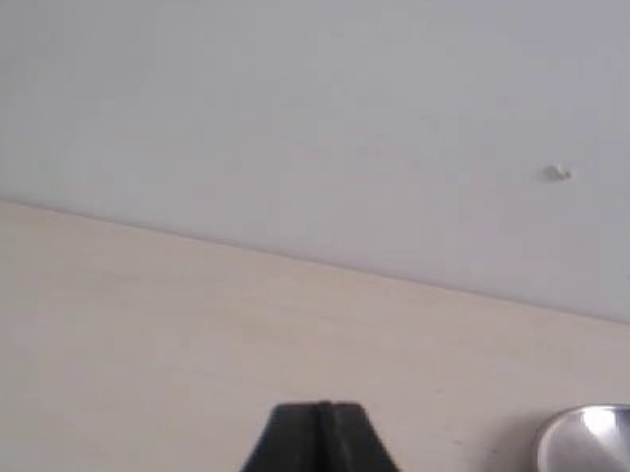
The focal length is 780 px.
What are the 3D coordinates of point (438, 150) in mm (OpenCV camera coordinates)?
(104, -72, 660)

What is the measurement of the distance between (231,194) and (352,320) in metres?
0.164

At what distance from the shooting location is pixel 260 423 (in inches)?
19.04

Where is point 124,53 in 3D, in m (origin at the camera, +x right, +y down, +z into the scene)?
(-0.158, -0.152, 0.656)

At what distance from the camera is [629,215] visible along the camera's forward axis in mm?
665

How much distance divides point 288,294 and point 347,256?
87 mm

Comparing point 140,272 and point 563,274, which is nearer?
point 140,272

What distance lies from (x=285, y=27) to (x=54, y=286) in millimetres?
272

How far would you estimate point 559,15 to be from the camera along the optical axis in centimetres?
60.3

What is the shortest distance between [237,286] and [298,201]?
0.100 meters

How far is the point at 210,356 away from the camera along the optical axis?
0.544 meters

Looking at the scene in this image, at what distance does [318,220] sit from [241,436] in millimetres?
272

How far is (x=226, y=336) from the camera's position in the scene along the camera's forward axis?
572 millimetres

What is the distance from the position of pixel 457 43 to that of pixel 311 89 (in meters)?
0.123

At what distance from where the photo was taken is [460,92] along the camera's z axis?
25.08 inches

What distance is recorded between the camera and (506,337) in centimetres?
64.4

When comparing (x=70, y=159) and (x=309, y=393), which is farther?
(x=70, y=159)

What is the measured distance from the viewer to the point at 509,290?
2.322ft

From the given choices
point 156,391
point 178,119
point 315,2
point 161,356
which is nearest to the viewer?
point 156,391

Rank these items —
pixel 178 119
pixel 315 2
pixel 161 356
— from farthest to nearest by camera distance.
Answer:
1. pixel 178 119
2. pixel 315 2
3. pixel 161 356

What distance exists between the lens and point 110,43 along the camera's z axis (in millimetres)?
653

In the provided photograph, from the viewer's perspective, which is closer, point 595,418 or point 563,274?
point 595,418

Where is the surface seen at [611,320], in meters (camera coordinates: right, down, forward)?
(0.268, 0.076, 0.710)
